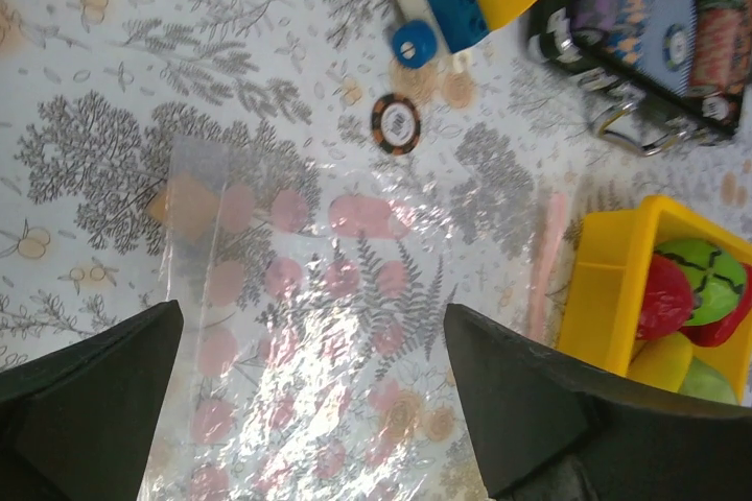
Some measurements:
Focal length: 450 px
1. Quick one: fingertip distance to the food at 710,266?
About 411 mm straight-line.
2. Estimate how much forward motion is left before the fingertips draw even with the yellow tray at 624,234.
Looks like 166 mm.
3. From the jaws, how far left or right is the yellow tray at 624,234?
252 mm right, approximately.
